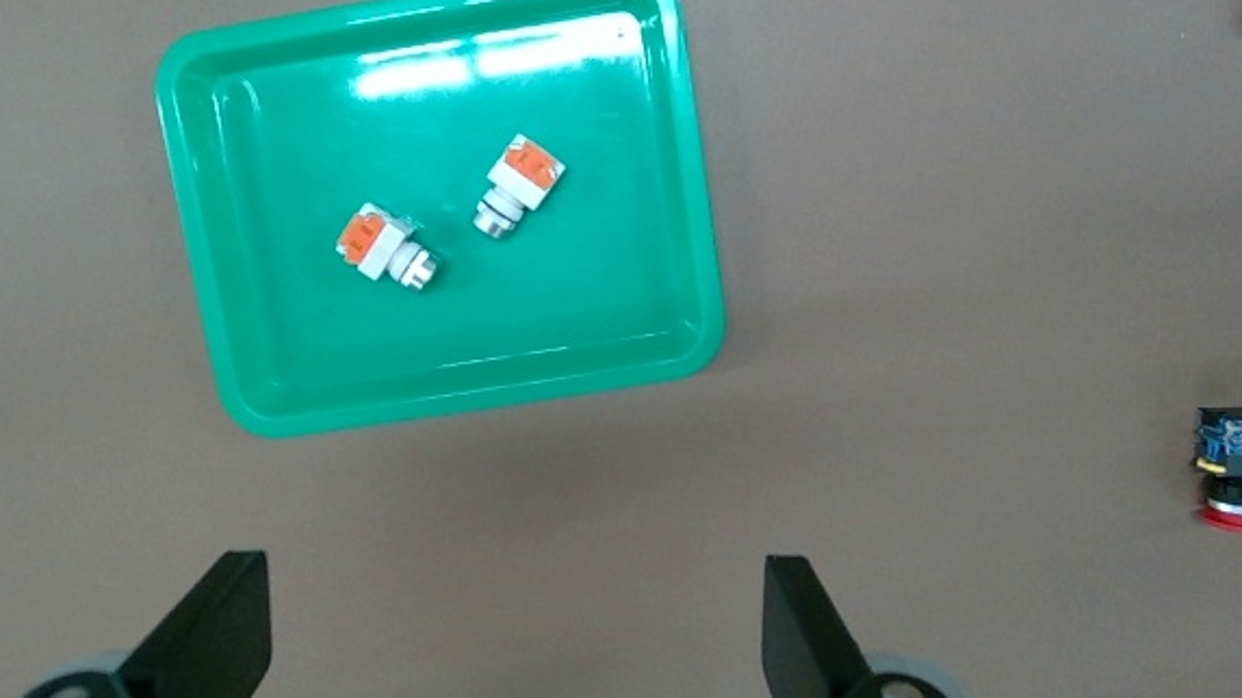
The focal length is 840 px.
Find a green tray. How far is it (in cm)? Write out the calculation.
Location: (298, 118)
Edges: (188, 241), (700, 161)
Size in the image = sqrt((700 - 188)^2 + (241 - 161)^2) = 518 px
Real size: about 32.7 cm
Distance = focal length * real size / size in the image = 840 * 32.7 / 518 = 53.0 cm
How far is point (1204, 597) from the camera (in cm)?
58.2
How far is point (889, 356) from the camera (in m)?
0.565
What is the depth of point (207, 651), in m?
0.125
